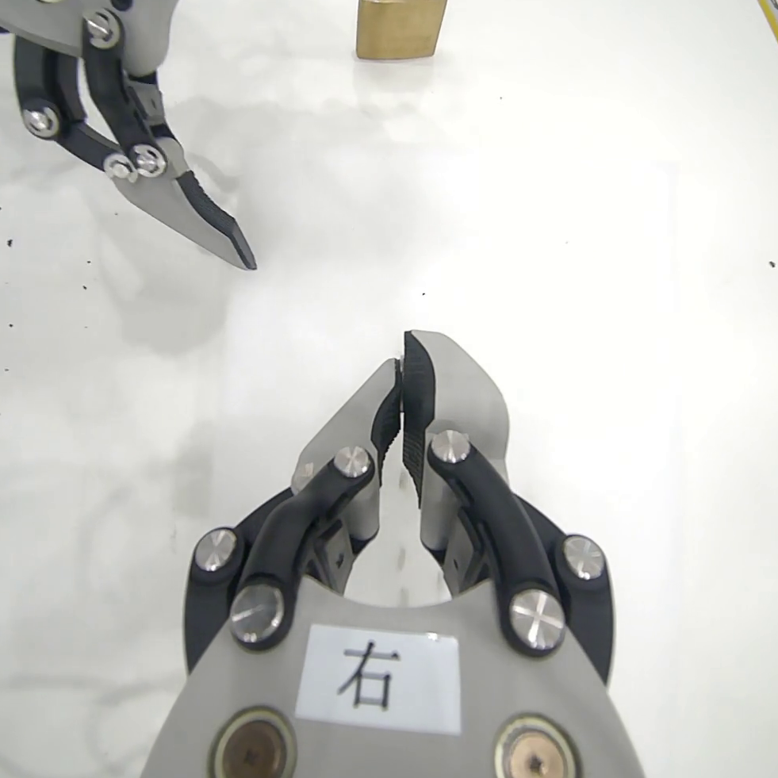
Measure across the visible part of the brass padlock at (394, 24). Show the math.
Physical size ≈ 4.3 cm
Edges: (357, 19), (439, 30)
Apparent size = √((439 - 357)² + (30 - 19)²) = 83 px
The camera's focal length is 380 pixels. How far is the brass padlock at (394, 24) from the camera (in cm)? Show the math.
Distance from the camera = focal length · physical size / apparent size = 380 · 4.3 / 83 = 19.7 cm
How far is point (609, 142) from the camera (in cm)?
20.5
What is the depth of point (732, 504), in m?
0.17
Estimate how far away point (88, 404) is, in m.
0.15
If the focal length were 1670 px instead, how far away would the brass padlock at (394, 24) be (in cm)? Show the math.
Distance from the camera = focal length · physical size / apparent size = 1670 · 4.3 / 83 = 86.5 cm
